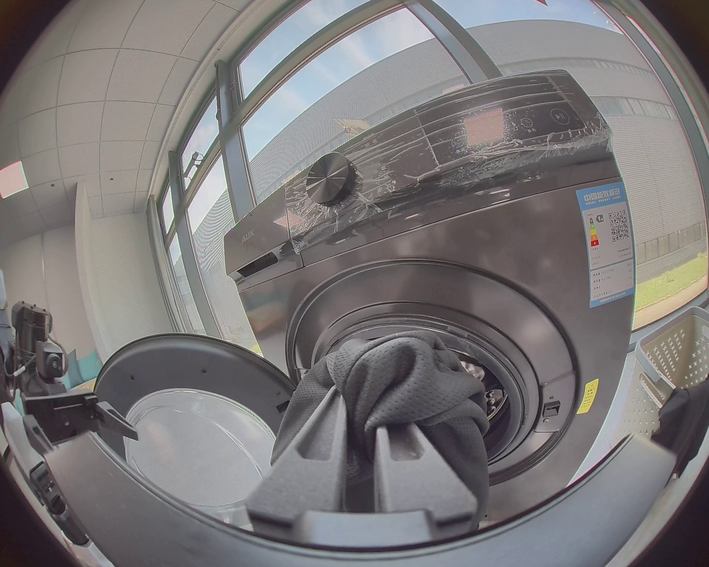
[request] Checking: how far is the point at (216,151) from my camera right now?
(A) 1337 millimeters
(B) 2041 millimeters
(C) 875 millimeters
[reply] A
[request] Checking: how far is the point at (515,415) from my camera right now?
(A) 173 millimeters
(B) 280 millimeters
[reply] A
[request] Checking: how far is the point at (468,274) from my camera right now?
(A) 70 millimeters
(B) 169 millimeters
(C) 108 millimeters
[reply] B
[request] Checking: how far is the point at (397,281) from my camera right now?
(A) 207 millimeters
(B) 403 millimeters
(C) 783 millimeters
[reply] A
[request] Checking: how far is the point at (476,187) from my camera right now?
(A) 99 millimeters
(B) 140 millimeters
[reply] B
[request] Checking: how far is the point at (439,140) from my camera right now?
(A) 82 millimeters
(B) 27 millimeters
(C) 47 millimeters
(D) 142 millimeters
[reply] D
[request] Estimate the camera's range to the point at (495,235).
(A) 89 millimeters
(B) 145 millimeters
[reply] B
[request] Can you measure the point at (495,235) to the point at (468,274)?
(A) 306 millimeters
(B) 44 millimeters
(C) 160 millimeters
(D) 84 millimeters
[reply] B
